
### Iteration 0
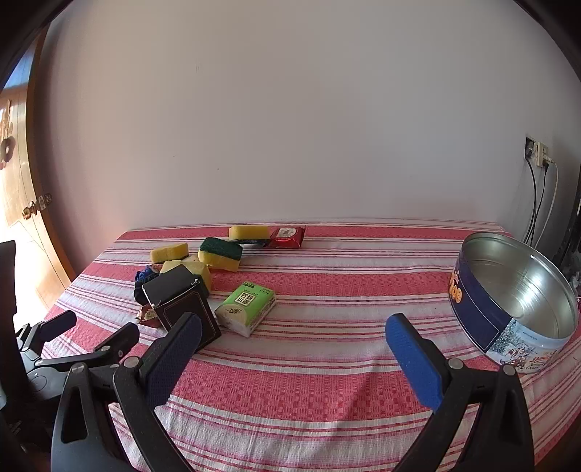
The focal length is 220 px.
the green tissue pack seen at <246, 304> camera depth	25.6 centimeters
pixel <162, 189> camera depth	49.3 centimeters
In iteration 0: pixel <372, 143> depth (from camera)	41.7 centimeters
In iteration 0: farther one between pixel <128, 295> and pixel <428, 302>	Pixel <128, 295>

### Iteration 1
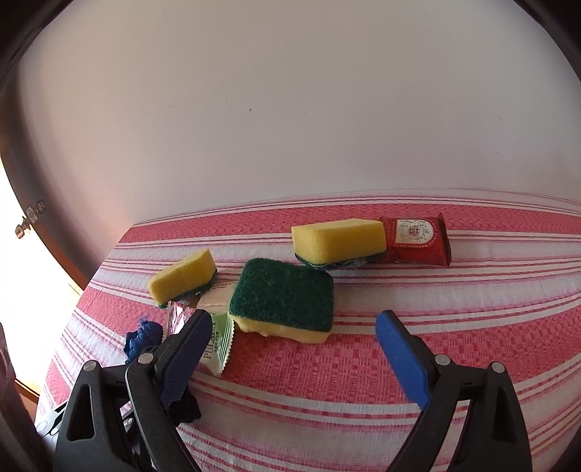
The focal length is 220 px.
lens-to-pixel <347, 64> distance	17.3 centimeters
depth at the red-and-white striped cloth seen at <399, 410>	10.1 centimeters

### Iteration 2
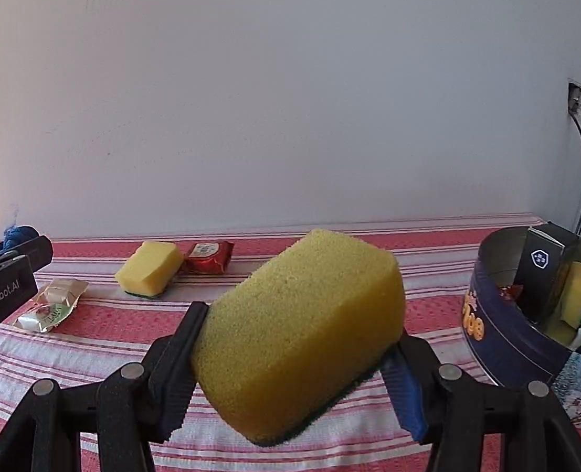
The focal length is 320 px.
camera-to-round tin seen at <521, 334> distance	18.3 centimeters
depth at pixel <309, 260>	10.1 centimeters
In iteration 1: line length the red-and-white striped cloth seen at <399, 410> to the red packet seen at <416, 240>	13.5 centimeters
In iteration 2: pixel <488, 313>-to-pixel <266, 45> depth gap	16.5 centimeters

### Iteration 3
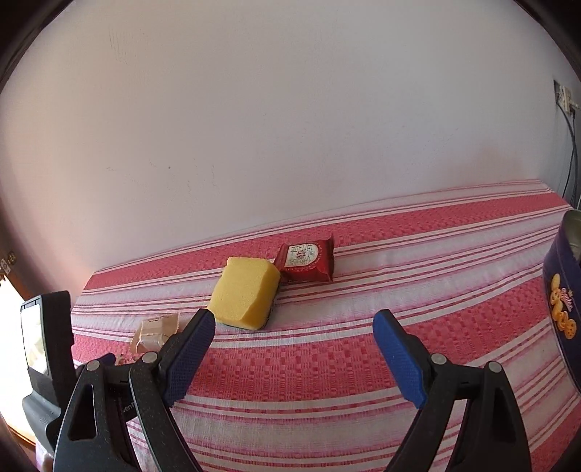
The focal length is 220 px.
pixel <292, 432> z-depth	12.2 centimeters
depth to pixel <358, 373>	14.9 centimeters
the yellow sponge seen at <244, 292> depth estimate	19.6 centimeters
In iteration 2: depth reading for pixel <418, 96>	44.2 centimeters
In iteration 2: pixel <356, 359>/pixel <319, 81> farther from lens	Pixel <319, 81>
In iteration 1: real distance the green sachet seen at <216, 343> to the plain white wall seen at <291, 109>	25.0 centimeters
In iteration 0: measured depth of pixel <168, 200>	50.9 centimeters
